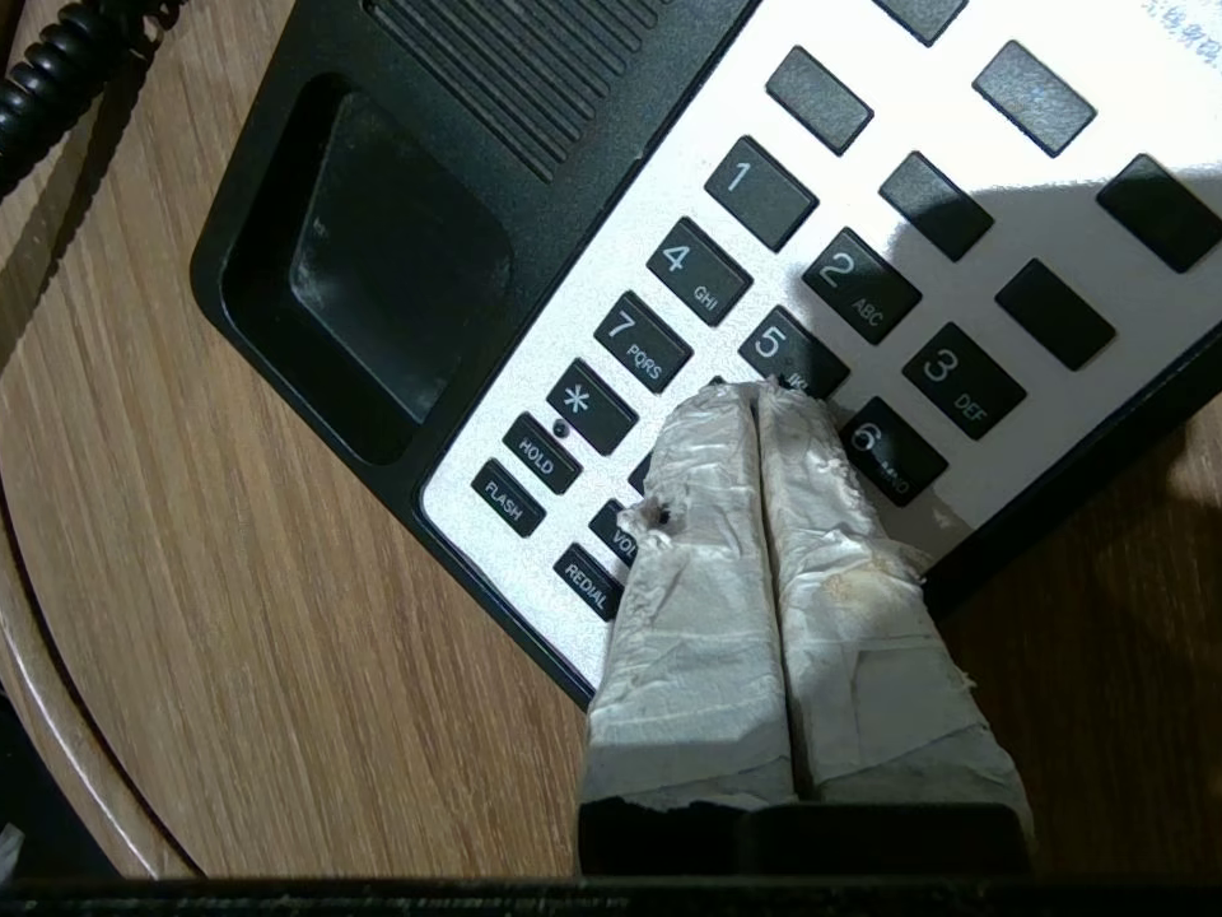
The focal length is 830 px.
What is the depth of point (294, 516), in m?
0.201
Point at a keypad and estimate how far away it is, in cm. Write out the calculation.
Pixel: (856, 287)
Opposite edges: (823, 252), (898, 321)
Span in the image = √((898 - 823)² + (321 - 252)²) = 102 px
Actual span ≈ 1.5 cm
Depth = focal length · actual span / span in the image = 830 · 1.5 / 102 = 12.2 cm
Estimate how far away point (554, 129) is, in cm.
13.2
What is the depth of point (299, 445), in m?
0.196
